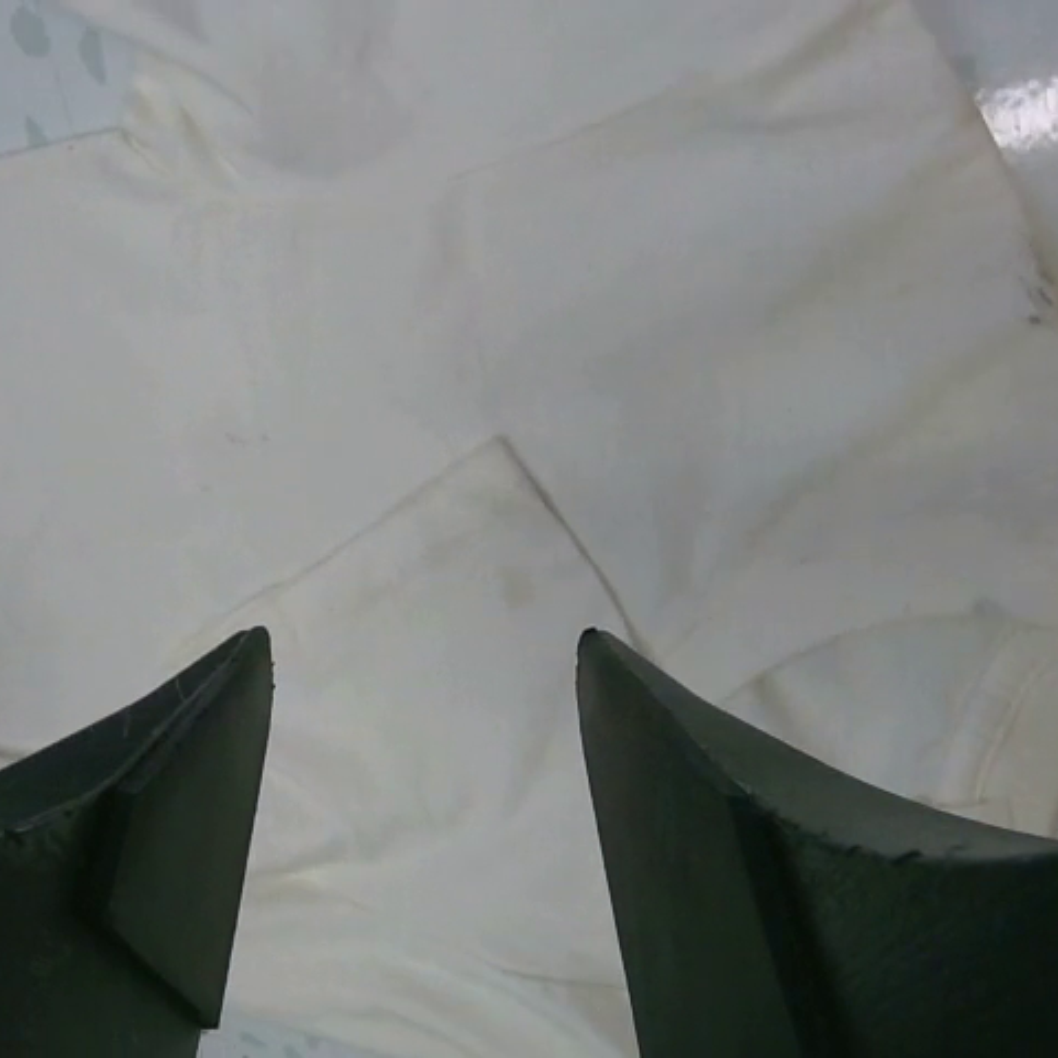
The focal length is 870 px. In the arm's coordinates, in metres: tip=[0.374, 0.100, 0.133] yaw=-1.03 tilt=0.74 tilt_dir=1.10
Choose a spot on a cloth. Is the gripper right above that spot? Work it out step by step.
Cloth: at (649, 340)
Going straight down, the gripper lands at: (607, 505)
Offset right in the picture ≈ 0.009 m
Offset up in the picture ≈ 0.047 m
Picture right, in the arm's axes = (cos(yaw), sin(yaw)) = (cos(-1.03), sin(-1.03)) = (0.515, -0.857)
Picture up, in the arm's axes = (-sin(yaw), cos(yaw)) = (0.857, 0.515)
Move = offset right × picture right + offset up × picture up = 0.009 × (0.515, -0.857) + 0.047 × (0.857, 0.515) = (0.045, 0.016) m
Target = tip + move = (0.374, 0.100) + (0.045, 0.016) = (0.419, 0.116) m
Distance to move = √(0.045² + 0.016²) = 0.048 m
Lined up (within 0.02 m)? 0.048 ≥ 0.02, so no
